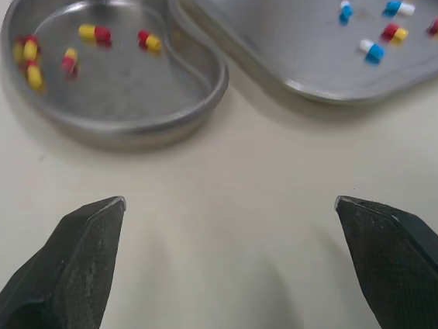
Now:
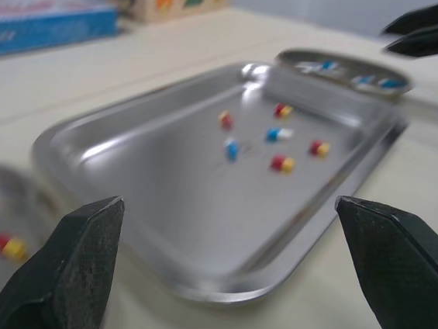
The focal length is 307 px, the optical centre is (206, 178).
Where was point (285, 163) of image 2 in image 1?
[398, 32]
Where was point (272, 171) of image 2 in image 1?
[382, 39]
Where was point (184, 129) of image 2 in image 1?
out of view
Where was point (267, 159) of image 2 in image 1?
[380, 27]
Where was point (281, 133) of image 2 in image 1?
[401, 8]
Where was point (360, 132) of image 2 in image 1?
out of view
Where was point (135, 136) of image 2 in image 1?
out of view
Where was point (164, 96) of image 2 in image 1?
out of view
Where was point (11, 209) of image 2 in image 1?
[148, 16]
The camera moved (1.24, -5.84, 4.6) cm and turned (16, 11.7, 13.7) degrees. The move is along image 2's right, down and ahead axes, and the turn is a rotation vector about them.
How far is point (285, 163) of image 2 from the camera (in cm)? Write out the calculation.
Match in image 1: (398, 32)
Lens distortion: small
Corrected for the turn = (398, 32) rotated by (-16, -11.7, -13.7) degrees = (284, 107)
Disparity in y = 107 − 163 = -56 px
Pixels from centre = 107 − 178 = -71 px
Depth = (focal length × move down − pixels from centre × move ahead) ÷ disparity = (307 × (-5.84) − (-71) × 4.6) ÷ (-56) = (-1792.88 − (-326.6)) ÷ (-56) = -1466.28 ÷ (-56) = 26.2 cm
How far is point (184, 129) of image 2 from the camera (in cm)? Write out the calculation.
Match in image 1: out of view, so can't triangulate
Depth by eye ≈ 29.7 cm
